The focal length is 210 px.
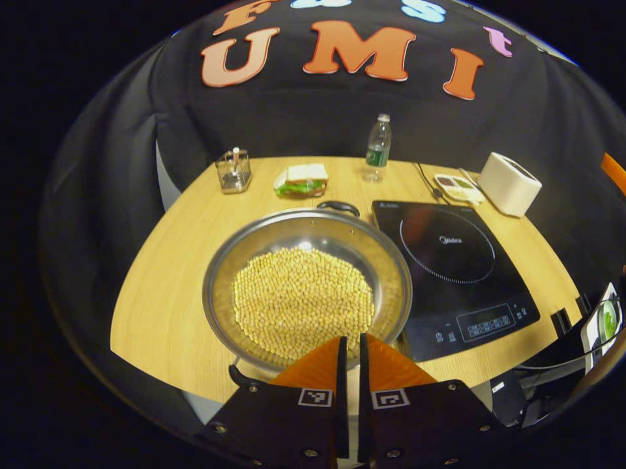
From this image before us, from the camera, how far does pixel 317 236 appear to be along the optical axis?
0.311 metres

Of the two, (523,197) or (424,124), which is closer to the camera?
(523,197)

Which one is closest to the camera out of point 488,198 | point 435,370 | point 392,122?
point 435,370

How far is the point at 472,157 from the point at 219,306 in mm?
949

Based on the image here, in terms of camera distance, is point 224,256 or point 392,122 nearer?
point 224,256

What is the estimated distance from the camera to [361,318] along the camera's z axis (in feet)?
0.742

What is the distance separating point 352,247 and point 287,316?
14.1 cm

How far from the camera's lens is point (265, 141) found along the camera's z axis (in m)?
0.762

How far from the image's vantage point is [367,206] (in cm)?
44.0

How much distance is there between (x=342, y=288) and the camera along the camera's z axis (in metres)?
0.259

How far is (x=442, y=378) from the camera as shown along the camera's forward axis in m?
0.154

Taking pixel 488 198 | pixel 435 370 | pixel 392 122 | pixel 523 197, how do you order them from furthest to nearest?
pixel 392 122
pixel 488 198
pixel 523 197
pixel 435 370

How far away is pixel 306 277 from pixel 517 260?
1.428 ft

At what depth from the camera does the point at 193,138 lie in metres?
0.718

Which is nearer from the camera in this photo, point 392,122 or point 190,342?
point 190,342

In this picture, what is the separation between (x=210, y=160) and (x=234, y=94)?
37.3cm

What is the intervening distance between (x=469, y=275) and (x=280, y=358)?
0.889 ft

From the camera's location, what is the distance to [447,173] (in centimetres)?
61.7

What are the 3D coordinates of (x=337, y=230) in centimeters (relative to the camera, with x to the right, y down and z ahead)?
(3.5, -0.7, 29.7)

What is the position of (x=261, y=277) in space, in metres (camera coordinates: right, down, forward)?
(-0.071, 0.066, 0.275)

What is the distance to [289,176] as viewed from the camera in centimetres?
48.6

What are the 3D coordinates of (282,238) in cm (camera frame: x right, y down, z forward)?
(-4.7, 0.7, 31.0)

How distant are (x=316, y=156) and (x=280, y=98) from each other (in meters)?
0.313
